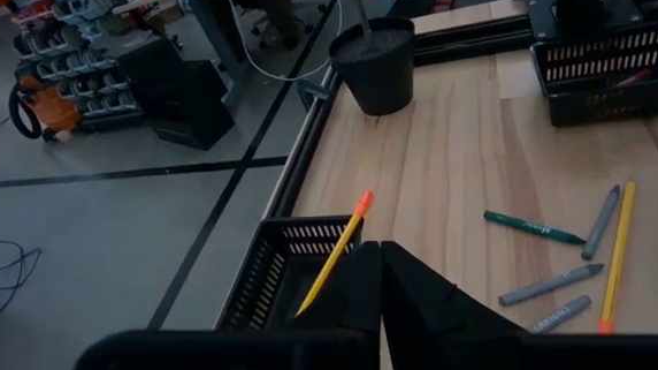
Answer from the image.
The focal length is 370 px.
Operator: What is the lateral distance, with direction, from the gripper tips to the green pen?
Robot: 134 mm right
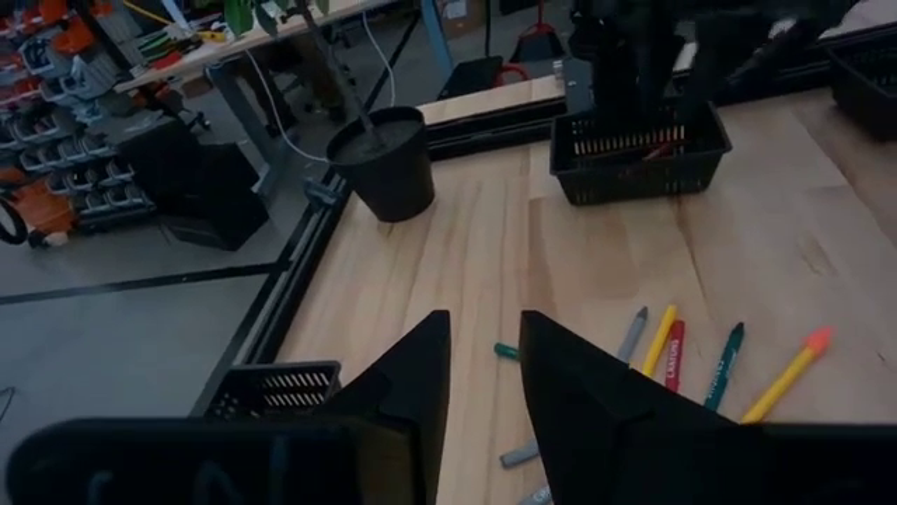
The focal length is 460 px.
Operator: What is the lateral distance, with direction, from the gripper tips to the red crayon?
Robot: 157 mm right
